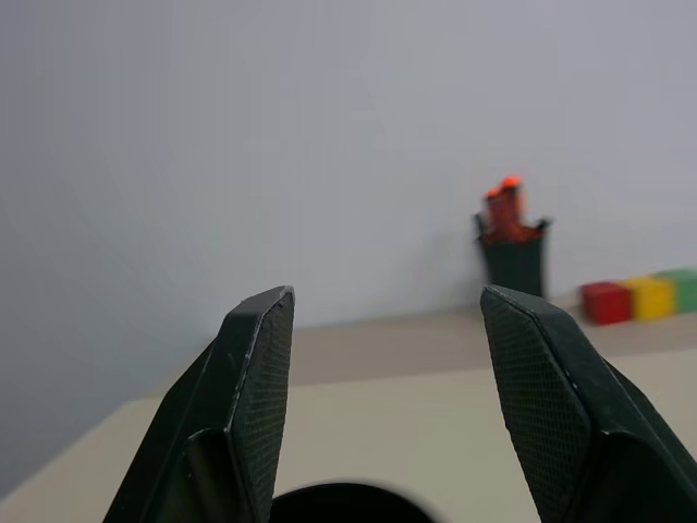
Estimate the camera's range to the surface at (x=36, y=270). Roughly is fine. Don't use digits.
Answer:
Eighty-one centimetres.
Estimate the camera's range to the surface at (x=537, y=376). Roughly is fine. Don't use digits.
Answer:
Seven centimetres.
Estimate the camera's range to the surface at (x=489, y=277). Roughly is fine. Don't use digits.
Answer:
Fifty-two centimetres.
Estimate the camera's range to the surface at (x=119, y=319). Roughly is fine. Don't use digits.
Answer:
Eighty-one centimetres.
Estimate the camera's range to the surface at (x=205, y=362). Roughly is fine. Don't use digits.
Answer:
Seven centimetres.
